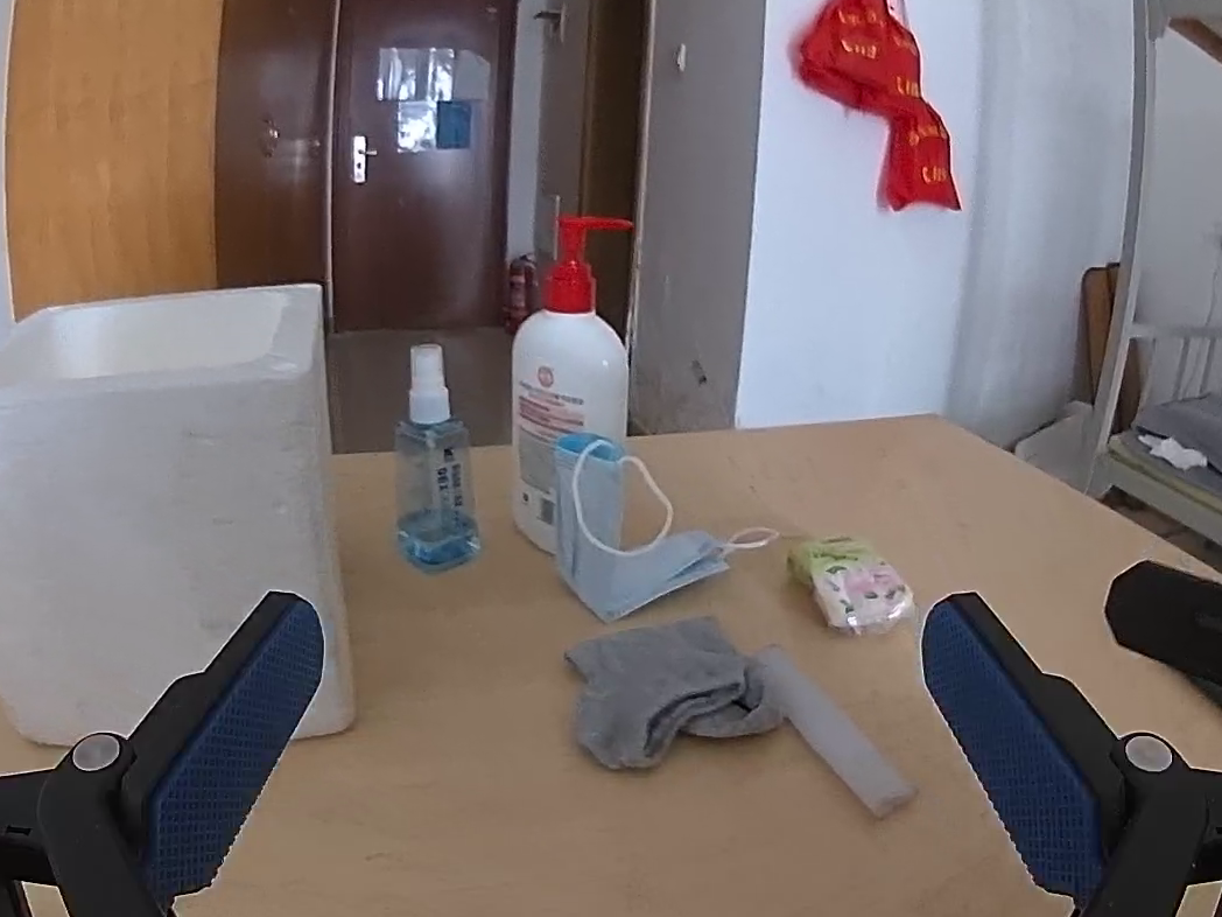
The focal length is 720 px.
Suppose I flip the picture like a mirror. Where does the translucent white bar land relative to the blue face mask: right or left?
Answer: left
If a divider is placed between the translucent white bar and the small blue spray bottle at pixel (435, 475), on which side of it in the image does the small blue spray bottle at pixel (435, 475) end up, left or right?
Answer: left
